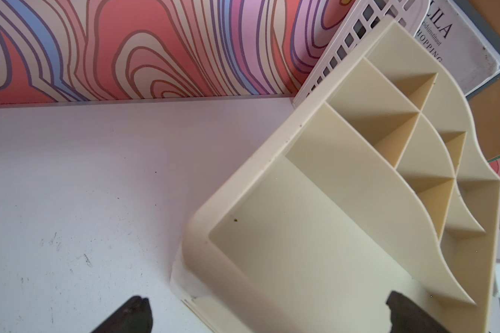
Is the organiser seen at (x=333, y=220) more than 2 centimetres out of line with the gripper's direction of pointing?
(A) No (B) Yes
Answer:
B
left or right: which way does the white book cover seen at (x=457, y=53) go to reach the organiser seen at (x=333, y=220)?
(A) left (B) right
Answer:
A
Considering only the image's vertical axis, to reach the white book cover seen at (x=457, y=53), which way does the organiser seen at (x=333, y=220) need to move?
(A) up (B) down
Answer:
A
does moving the white book cover seen at (x=457, y=53) to the organiser seen at (x=333, y=220) mean bringing it closer to the camera or farther from the camera?
(A) closer (B) farther
Answer:
A
